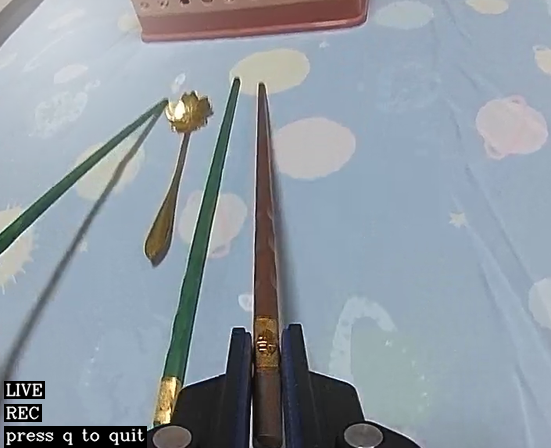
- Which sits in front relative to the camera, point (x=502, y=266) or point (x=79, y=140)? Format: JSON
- {"result": "point (x=502, y=266)"}
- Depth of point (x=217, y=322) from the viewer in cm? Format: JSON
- {"result_cm": 20.0}
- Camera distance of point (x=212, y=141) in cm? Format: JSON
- {"result_cm": 27.5}
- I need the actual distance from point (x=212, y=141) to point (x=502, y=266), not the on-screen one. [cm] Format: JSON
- {"result_cm": 17.1}
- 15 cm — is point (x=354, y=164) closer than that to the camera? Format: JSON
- {"result": false}
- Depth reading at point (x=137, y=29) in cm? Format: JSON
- {"result_cm": 39.3}
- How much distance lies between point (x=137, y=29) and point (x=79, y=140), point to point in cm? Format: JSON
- {"result_cm": 14.7}
